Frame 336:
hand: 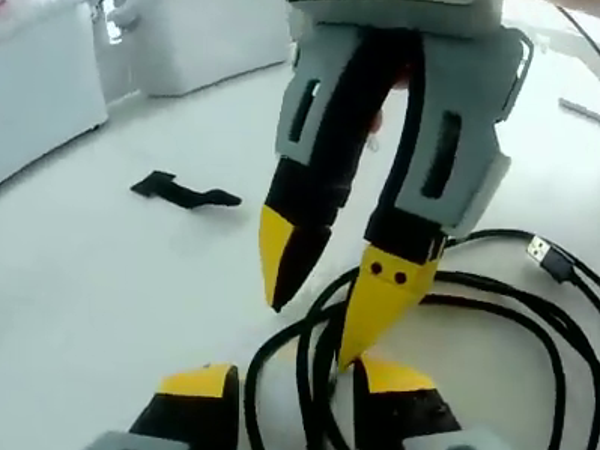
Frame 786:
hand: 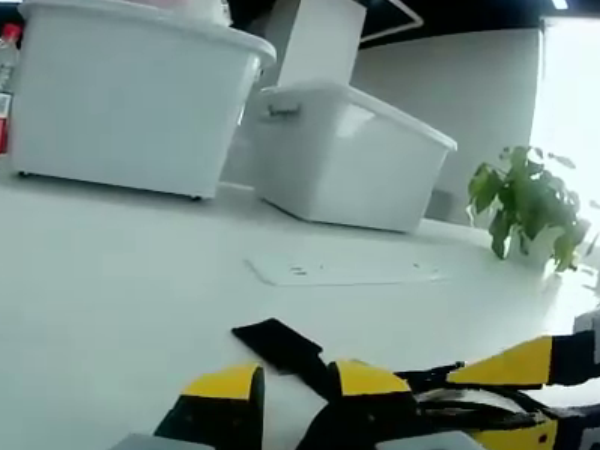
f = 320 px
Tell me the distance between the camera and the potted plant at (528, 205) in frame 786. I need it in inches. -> 25.3
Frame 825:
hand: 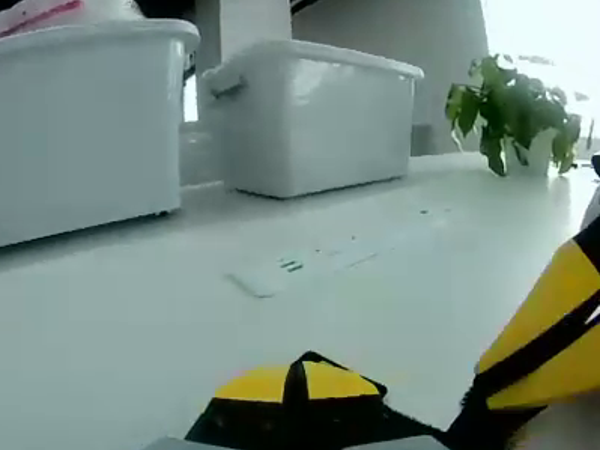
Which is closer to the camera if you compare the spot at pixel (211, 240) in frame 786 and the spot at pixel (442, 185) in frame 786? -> spot at pixel (211, 240) in frame 786
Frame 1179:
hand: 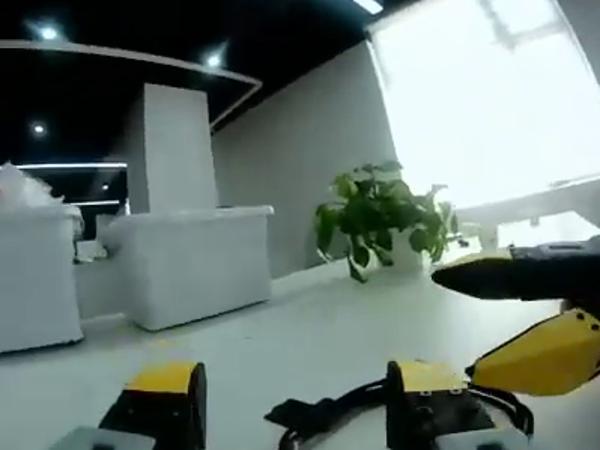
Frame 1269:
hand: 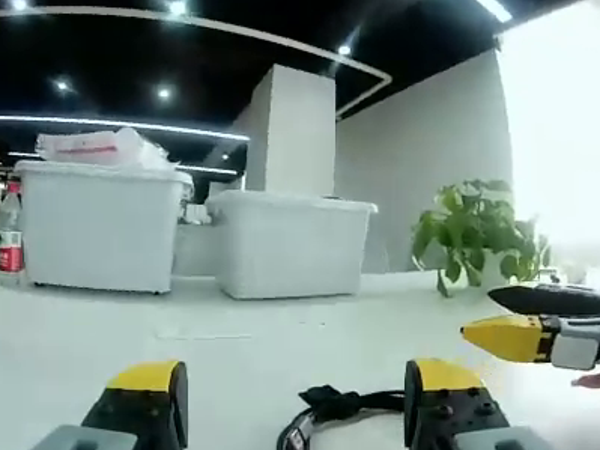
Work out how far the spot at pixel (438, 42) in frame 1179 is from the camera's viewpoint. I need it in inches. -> 86.6
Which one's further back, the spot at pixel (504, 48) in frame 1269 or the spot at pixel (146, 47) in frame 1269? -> spot at pixel (146, 47) in frame 1269
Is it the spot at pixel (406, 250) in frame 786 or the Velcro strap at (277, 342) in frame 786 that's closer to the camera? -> Velcro strap at (277, 342) in frame 786
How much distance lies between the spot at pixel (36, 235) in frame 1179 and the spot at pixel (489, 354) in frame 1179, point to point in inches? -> 26.1
